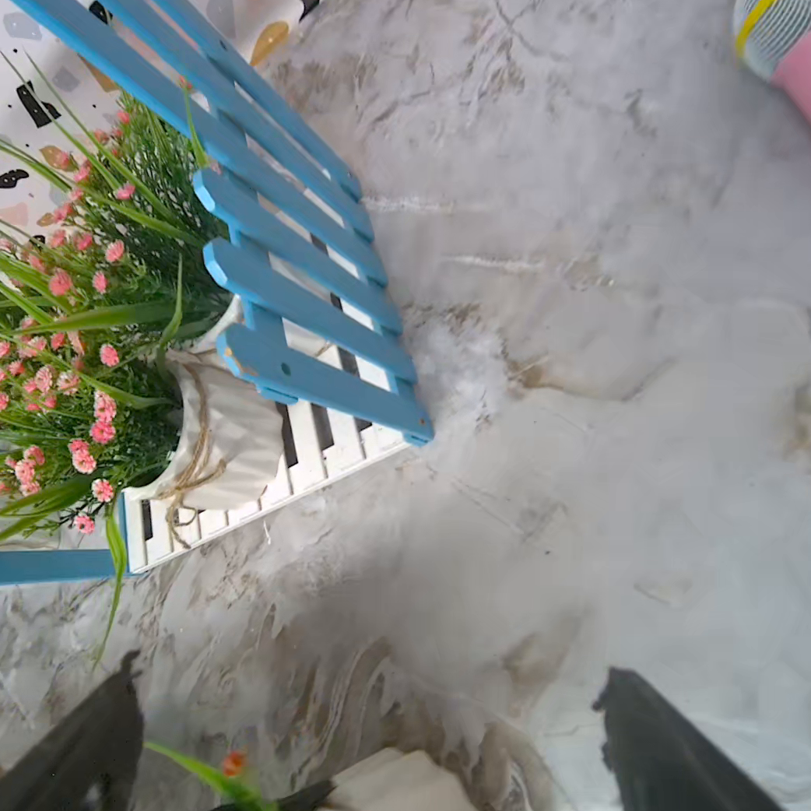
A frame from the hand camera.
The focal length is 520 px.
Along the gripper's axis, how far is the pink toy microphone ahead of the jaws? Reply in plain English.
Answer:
Roughly 20.7 centimetres.
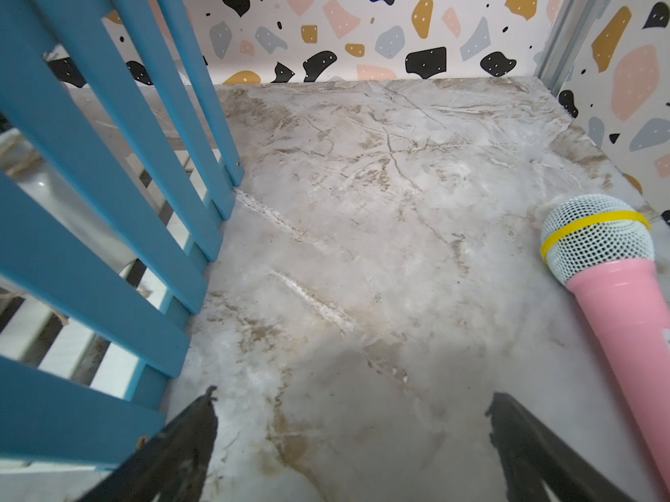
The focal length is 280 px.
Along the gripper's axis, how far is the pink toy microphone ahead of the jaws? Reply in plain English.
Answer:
Roughly 7.6 centimetres.
